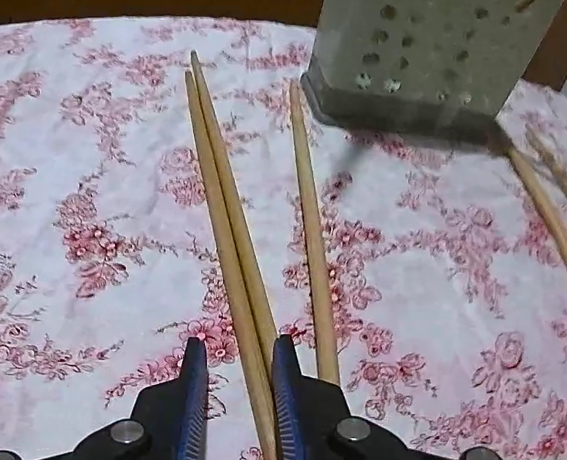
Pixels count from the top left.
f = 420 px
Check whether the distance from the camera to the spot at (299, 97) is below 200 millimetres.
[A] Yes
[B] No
B
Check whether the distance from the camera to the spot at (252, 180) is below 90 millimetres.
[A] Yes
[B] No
B
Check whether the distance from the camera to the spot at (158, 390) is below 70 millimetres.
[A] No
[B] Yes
A
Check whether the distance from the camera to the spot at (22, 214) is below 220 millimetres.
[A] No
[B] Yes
B
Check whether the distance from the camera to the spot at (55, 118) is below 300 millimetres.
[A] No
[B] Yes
B
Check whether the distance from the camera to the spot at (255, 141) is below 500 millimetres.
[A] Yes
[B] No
A
